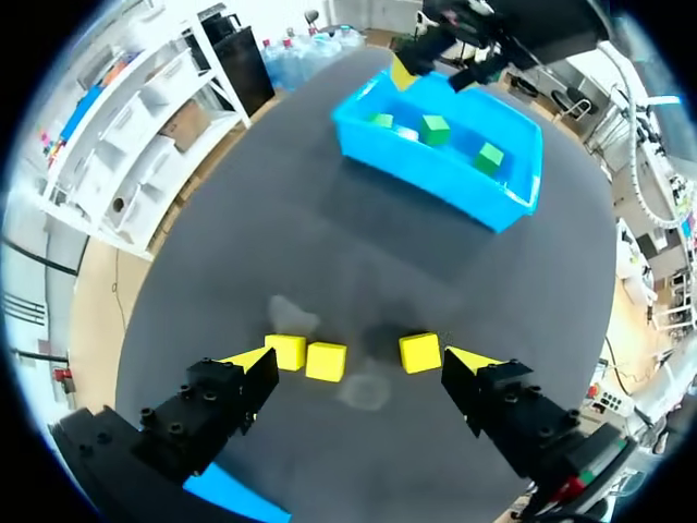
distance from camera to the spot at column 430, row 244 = 240 mm
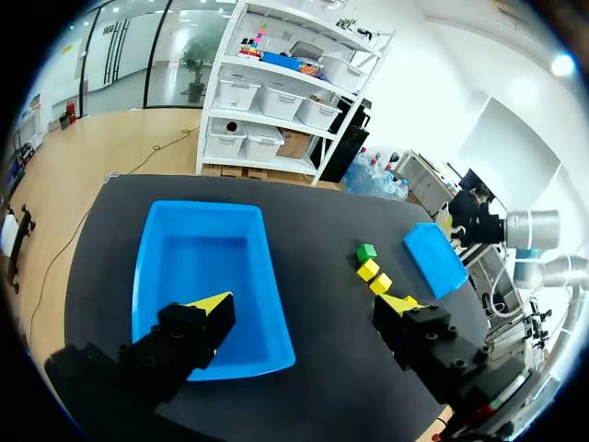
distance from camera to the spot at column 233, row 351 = 201 mm
